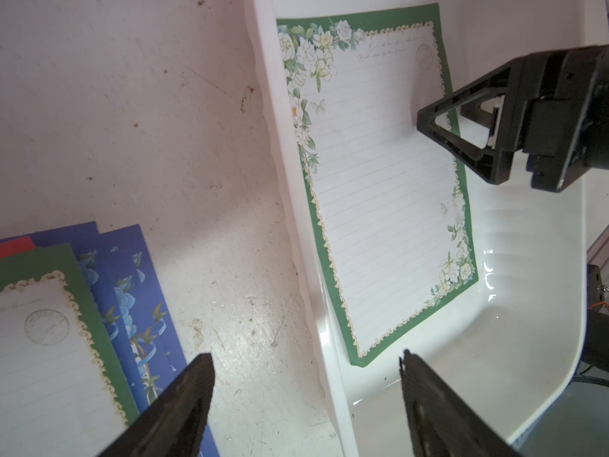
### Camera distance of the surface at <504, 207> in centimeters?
24.3 cm.

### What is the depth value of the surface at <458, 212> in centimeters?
24.7 cm.

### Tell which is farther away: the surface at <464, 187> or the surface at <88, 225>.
The surface at <464, 187>.

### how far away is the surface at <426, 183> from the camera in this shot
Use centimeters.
22.9 cm.

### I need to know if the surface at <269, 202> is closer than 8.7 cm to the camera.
No.

